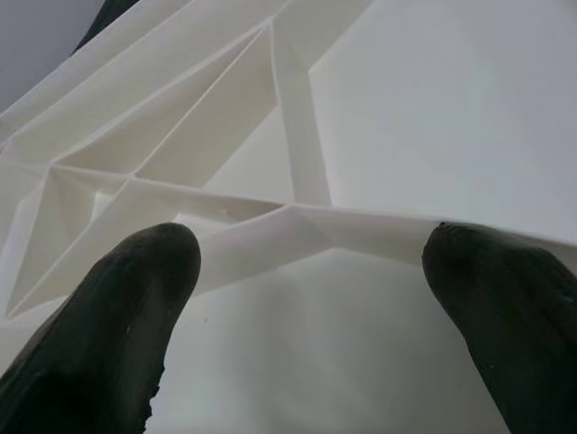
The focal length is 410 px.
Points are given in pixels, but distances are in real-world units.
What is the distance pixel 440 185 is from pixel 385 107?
0.04 m

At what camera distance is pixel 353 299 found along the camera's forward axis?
0.416ft

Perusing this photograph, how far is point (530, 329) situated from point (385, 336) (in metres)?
0.05

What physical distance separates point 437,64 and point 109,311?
0.14m

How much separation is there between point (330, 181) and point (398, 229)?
4.7cm

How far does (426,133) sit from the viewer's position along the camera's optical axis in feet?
0.45

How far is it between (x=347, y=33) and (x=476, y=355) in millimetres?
150

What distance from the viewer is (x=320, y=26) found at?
187 millimetres

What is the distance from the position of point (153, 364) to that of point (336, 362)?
63mm

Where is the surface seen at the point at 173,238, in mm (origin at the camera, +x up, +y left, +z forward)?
(-5, 26, 91)

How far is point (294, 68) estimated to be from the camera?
0.18m

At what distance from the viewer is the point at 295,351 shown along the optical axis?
130 millimetres

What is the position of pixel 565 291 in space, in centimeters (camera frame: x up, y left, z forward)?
(-1.2, -4.4, 6.4)

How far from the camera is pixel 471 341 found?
0.273 ft

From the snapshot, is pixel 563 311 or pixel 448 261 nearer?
pixel 563 311

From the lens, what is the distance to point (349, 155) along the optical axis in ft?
0.50

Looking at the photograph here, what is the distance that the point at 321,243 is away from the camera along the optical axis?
136mm

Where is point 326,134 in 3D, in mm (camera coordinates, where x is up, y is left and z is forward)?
(33, -15, 163)

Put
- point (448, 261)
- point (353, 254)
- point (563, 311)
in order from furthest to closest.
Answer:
point (353, 254), point (448, 261), point (563, 311)

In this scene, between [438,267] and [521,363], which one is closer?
[521,363]

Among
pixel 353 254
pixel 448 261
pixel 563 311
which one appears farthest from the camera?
pixel 353 254

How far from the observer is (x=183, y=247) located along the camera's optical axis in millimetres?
92
